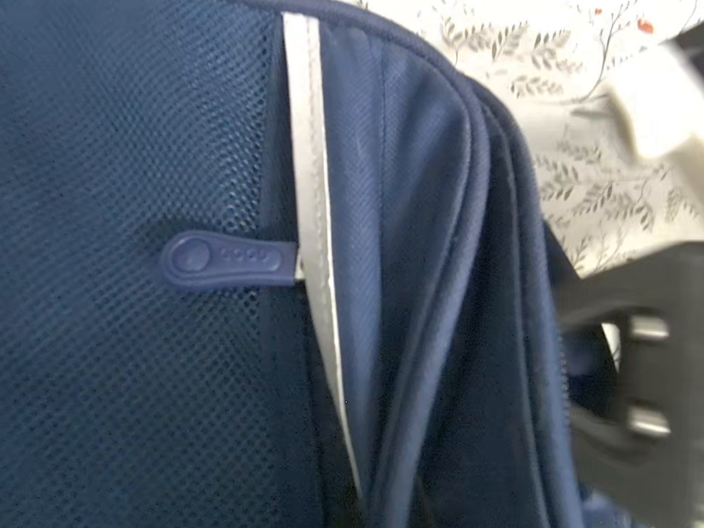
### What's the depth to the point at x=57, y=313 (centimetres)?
11.1 cm

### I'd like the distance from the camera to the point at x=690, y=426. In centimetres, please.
10.3 cm

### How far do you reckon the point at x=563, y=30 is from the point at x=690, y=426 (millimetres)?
327 mm

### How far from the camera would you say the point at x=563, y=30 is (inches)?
13.4 in

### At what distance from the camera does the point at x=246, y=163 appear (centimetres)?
12.3 cm

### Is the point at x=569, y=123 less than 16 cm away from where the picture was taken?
No

